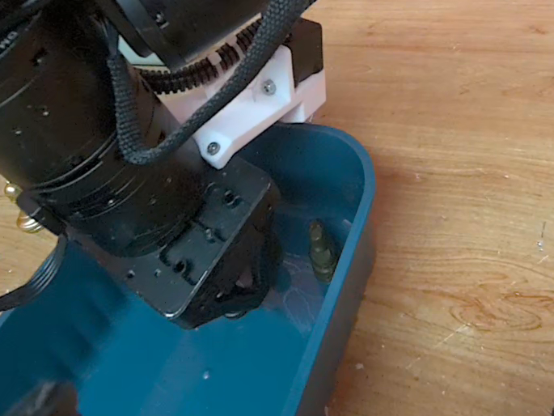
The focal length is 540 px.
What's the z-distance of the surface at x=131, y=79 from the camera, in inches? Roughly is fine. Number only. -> 8
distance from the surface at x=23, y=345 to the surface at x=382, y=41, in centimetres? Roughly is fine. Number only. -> 35
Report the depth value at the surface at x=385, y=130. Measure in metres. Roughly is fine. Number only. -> 0.41
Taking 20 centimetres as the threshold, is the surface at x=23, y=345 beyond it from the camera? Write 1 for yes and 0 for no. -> 1
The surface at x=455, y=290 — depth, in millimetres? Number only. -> 310
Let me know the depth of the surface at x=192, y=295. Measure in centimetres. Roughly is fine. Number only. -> 24
